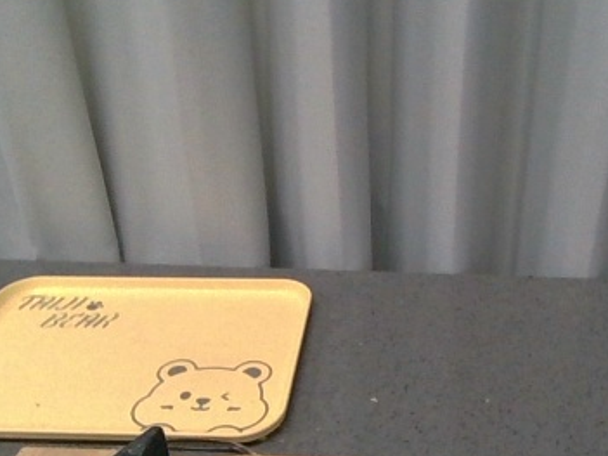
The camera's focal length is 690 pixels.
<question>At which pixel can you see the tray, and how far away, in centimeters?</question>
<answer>column 106, row 359, 60.1 centimeters</answer>
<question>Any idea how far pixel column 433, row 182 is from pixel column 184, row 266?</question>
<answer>27.8 centimeters or so.</answer>
